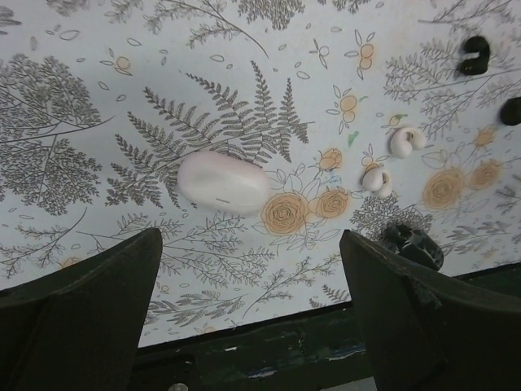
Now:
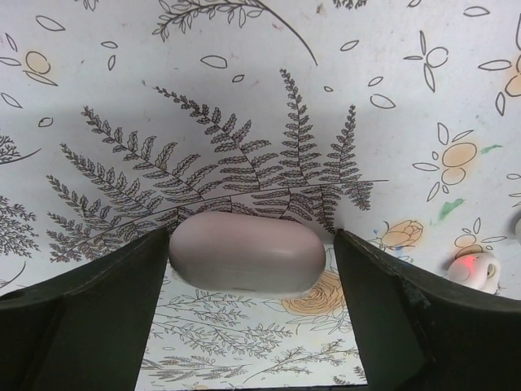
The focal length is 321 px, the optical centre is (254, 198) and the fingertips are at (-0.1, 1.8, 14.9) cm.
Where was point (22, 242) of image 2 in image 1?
[88, 190]
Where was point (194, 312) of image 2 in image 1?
[204, 242]
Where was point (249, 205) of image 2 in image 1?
[239, 145]
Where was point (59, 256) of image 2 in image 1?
[112, 199]
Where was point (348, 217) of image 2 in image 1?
[298, 149]
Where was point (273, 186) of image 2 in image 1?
[251, 130]
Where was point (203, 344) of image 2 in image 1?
[211, 276]
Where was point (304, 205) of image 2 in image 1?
[271, 143]
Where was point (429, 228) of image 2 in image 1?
[344, 153]
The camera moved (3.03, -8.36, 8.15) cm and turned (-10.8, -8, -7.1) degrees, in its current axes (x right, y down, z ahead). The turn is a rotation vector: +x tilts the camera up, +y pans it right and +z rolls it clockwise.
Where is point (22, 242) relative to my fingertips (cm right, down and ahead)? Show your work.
Same point in image 1: (88, 190)
Lens distortion: small
Corrected for the turn = (88, 190) rotated by (10.8, 8, 7.1) degrees = (143, 113)
Parallax in y = 113 - 242 = -129 px
Pixels from centre = 113 - 198 = -85 px
Depth = (focal length * move down - pixels from centre * move ahead) / parallax = (321 * (-8.36) - (-85) * 8.15) / (-129) = (-2683.56 - (-692.75)) / (-129) = -1990.81 / (-129) = 15.4 cm
Right of the camera ≈ -11.3 cm
Down from the camera ≈ 2.1 cm
From the fingertips = (right, down, depth) - fingertips = (-11.3, 2.1, 15.4) - (-0.1, 1.8, 14.9) = (-11.2, 0.3, 0.5) cm
Would closing now pinch that exact spot? no
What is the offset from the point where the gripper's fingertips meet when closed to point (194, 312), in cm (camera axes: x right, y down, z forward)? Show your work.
Same point in image 1: (204, 242)
Lens distortion: small
Corrected for the turn = (204, 242) rotated by (10.8, 8, 7.1) degrees = (248, 177)
Parallax in y = 177 - 312 = -135 px
Pixels from centre = 177 - 198 = -21 px
Depth = (focal length * move down - pixels from centre * move ahead) / parallax = (321 * (-8.36) - (-21) * 8.15) / (-135) = (-2683.56 - (-171.15)) / (-135) = -2512.41 / (-135) = 18.6 cm
Right of the camera = (x - centre x) * depth / focal length = (194 - 254) * 18.6 / 321 = -3.5 cm
Down from the camera = (y - centre y) * depth / focal length = (312 - 198) * 18.6 / 321 = 6.6 cm
From the fingertips = (right, down, depth) - fingertips = (-3.5, 6.6, 18.6) - (-0.1, 1.8, 14.9) = (-3.4, 4.8, 3.7) cm
Would closing now pinch that exact spot? no
